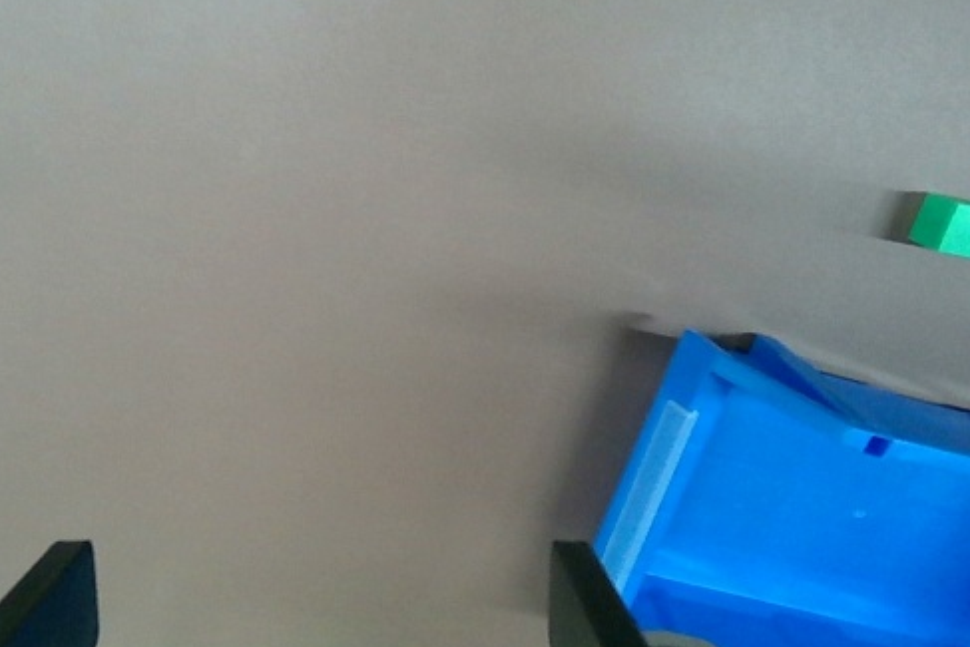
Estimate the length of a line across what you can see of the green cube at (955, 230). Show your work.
Actual size ≈ 3.5 cm
Edge pixels: (950, 254), (963, 202)
Size in the image = √((963 − 950)² + (254 − 202)²) = 54 px
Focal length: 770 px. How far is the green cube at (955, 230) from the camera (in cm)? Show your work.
Distance = focal length × actual size / size in the image = 770 × 3.5 / 54 = 49.9 cm
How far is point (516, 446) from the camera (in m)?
0.611
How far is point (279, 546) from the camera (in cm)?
65.1
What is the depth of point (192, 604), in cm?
67.4
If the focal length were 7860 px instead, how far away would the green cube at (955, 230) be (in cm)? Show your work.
Distance = focal length × actual size / size in the image = 7860 × 3.5 / 54 = 509.4 cm
